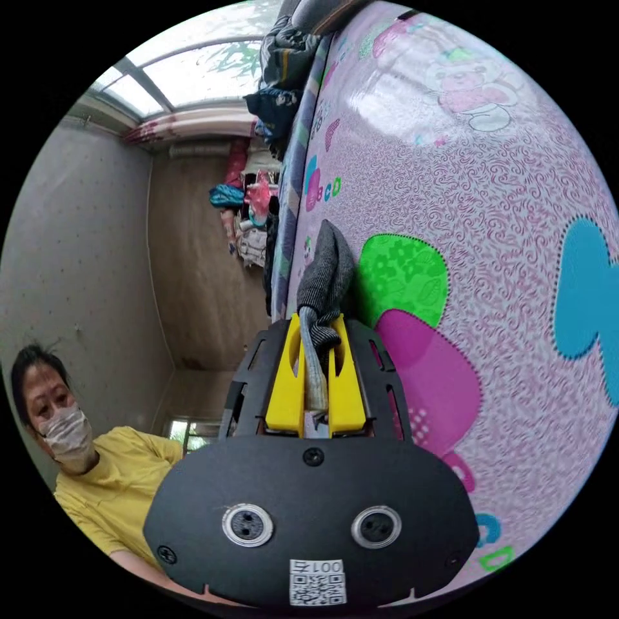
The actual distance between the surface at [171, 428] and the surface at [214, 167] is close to 3.96 meters.
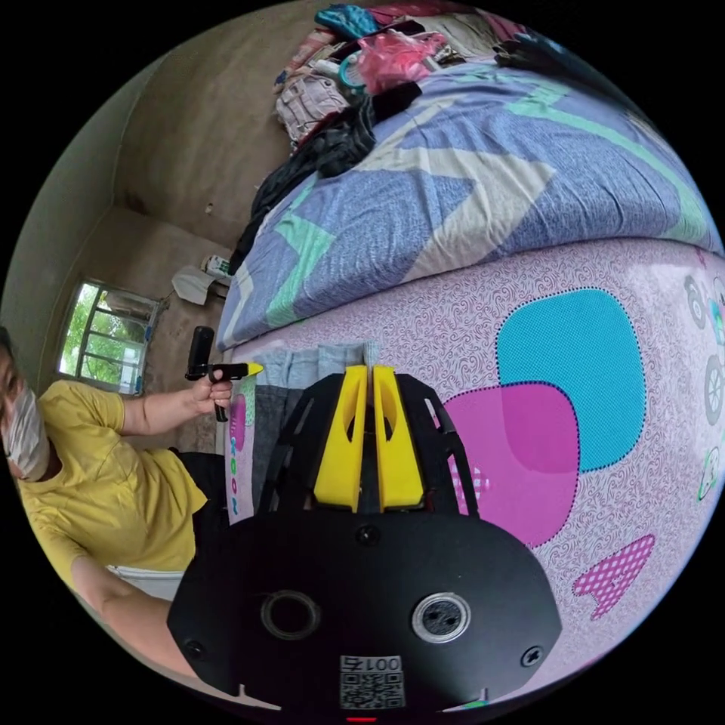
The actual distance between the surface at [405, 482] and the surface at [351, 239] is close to 0.23 meters.
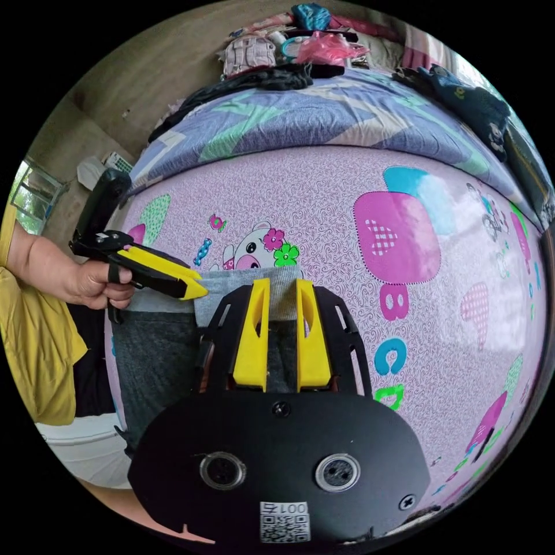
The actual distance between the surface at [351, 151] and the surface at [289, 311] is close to 0.28 meters.
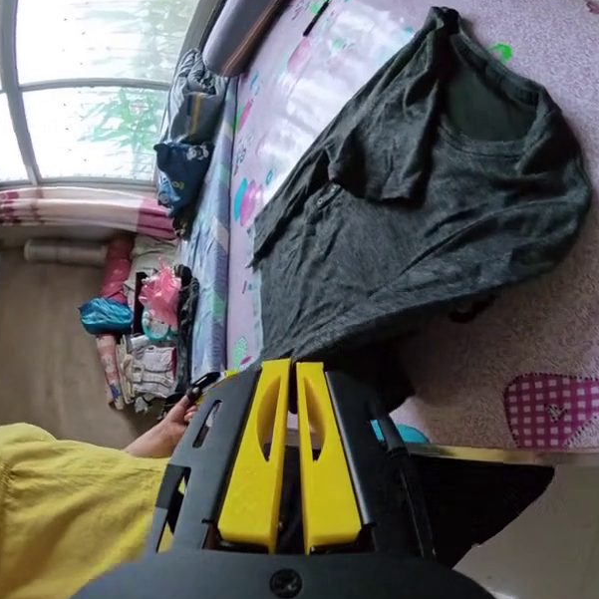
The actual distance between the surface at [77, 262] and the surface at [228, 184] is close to 2.30 meters.
